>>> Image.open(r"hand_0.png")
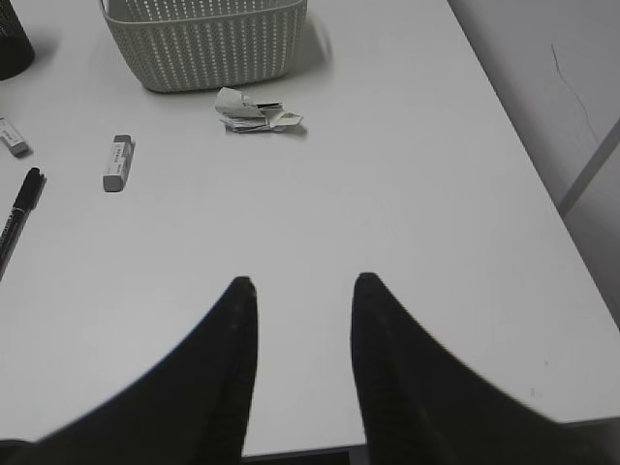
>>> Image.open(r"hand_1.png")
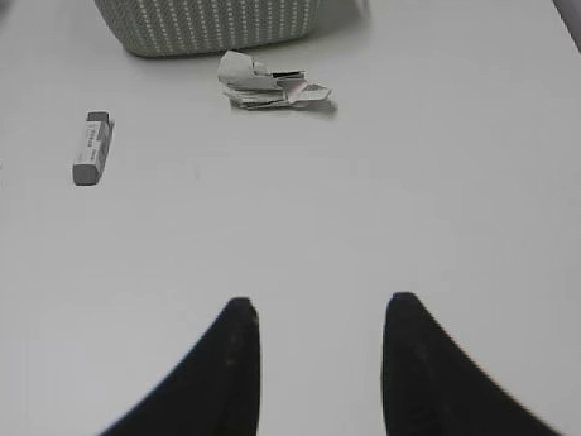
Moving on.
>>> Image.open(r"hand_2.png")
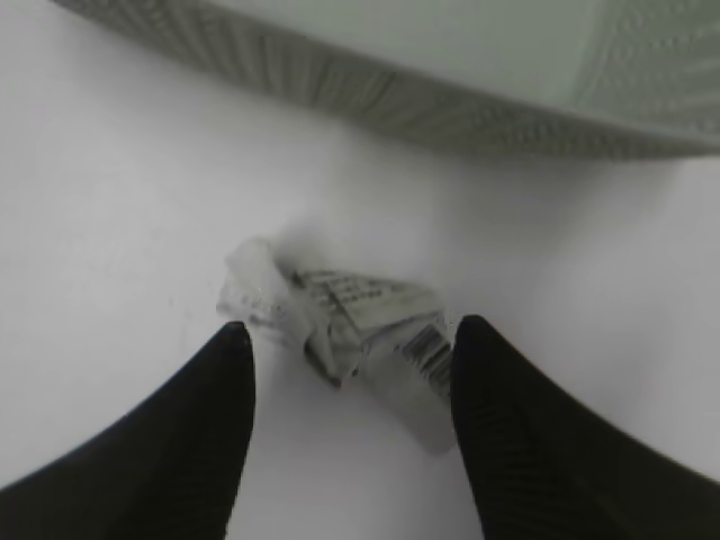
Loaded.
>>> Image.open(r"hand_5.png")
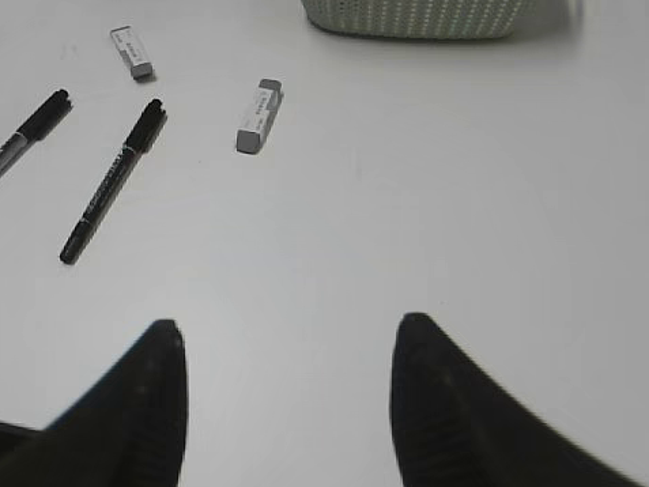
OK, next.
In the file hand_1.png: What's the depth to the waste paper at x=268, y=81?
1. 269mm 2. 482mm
2
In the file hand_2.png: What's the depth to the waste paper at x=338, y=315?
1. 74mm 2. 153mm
2
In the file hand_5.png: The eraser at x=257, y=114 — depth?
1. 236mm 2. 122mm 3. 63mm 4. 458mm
4
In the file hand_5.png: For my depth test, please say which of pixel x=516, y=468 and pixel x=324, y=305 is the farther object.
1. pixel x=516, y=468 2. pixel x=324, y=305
2
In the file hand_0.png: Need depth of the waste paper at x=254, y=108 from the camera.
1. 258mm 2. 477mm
2
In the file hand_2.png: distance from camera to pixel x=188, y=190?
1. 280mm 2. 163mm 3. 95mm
2
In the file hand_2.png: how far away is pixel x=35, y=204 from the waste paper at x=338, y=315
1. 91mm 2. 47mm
1
